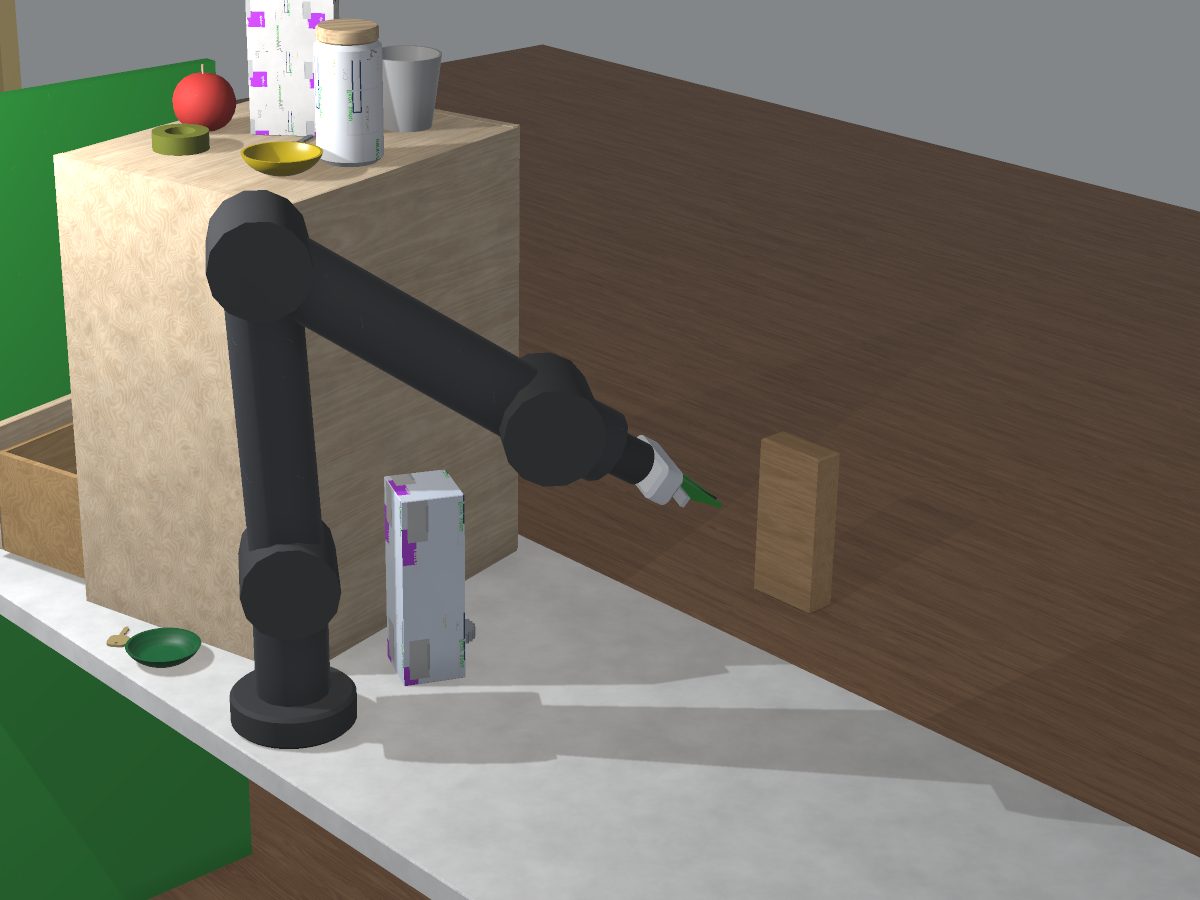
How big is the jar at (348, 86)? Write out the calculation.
Physical span ≈ 14.7 cm
Edge pixels: (346, 19), (351, 166)
Span in pixels = √((351 - 346)² + (166 - 19)²) = 147 px
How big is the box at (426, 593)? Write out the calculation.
Physical span ≈ 22.2 cm
Edge pixels: (424, 472), (428, 682)
Span in pixels = √((428 - 424)² + (682 - 472)²) = 210 px
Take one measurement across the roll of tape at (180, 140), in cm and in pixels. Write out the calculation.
Physical span ≈ 5.7 cm
Edge pixels: (152, 140), (208, 140)
Span in pixels = 208 - 152 = 56 px
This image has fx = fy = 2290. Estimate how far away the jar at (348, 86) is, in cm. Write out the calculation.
Distance = focal length × physical span / span in pixels = 2290 × 14.7 / 147 = 229.0 cm
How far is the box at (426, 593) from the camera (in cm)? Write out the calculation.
Distance = focal length × physical span / span in pixels = 2290 × 22.2 / 210 = 242.1 cm
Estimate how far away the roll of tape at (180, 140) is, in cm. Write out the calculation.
Distance = focal length × physical span / span in pixels = 2290 × 5.7 / 56 = 233.1 cm
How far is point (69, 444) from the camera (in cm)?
268.5
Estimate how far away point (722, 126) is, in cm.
759.1
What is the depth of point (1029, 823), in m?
2.16
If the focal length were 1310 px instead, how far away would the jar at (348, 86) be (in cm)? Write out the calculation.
Distance = focal length × physical span / span in pixels = 1310 × 14.7 / 147 = 131.0 cm
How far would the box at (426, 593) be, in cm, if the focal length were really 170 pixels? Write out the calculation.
Distance = focal length × physical span / span in pixels = 170 × 22.2 / 210 = 18.0 cm
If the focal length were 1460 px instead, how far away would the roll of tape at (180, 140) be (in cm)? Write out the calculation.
Distance = focal length × physical span / span in pixels = 1460 × 5.7 / 56 = 148.6 cm
